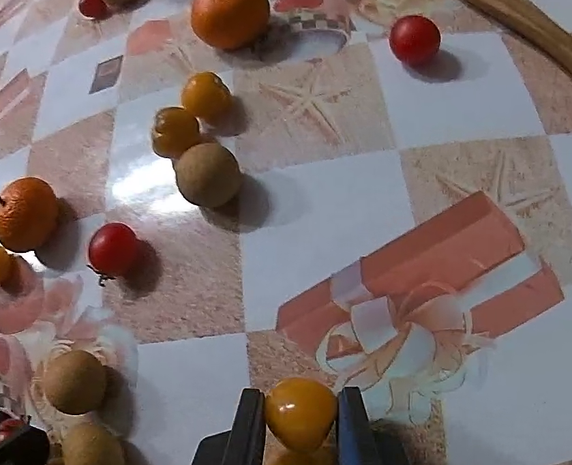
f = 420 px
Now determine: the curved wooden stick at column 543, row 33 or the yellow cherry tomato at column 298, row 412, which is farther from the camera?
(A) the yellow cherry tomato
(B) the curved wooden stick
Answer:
B
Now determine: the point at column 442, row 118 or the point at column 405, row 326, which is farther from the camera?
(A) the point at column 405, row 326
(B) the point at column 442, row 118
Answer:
B
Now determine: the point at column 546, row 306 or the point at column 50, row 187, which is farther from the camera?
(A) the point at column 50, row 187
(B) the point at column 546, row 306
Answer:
A
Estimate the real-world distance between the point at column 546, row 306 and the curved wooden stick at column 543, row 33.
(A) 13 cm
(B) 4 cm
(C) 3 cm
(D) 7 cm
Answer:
A
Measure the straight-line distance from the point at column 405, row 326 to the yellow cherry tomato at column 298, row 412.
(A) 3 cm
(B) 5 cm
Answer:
B
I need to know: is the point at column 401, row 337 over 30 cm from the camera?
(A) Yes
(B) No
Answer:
B
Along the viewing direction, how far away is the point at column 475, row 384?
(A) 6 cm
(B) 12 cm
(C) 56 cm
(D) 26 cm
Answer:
B
